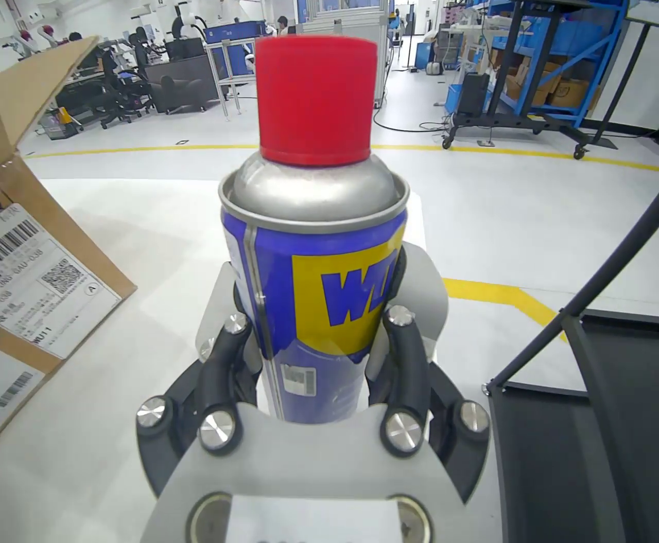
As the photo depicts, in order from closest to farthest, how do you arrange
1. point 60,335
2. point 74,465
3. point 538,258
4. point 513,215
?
point 74,465
point 60,335
point 538,258
point 513,215

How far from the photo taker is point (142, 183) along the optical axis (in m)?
0.46

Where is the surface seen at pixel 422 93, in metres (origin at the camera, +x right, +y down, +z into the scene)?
(1.412, -2.321, 3.241)

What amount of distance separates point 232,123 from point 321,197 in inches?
136.82

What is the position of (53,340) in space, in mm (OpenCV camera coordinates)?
(-237, 71, 199)

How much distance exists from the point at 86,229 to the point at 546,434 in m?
0.94

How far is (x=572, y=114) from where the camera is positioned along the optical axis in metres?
2.06

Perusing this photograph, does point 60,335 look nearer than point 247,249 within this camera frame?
No

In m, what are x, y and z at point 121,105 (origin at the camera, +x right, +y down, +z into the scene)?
(-3.047, -2.387, 3.509)

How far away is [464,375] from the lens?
2.379 ft

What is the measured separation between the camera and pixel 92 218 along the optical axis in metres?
0.38

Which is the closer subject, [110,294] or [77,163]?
[110,294]

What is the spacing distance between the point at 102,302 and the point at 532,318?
1174 millimetres

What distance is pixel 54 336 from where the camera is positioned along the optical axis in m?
0.20

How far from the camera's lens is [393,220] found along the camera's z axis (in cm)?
7.0

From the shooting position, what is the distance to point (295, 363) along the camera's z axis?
0.292 ft

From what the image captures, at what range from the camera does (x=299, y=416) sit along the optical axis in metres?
0.11

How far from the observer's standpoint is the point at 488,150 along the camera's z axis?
6.152 feet

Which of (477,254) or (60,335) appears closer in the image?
(60,335)

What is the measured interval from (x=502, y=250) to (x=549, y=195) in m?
0.69

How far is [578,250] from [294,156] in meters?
1.56

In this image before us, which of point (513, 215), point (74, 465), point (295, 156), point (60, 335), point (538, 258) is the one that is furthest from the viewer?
point (513, 215)

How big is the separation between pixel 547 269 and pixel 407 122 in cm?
208.7
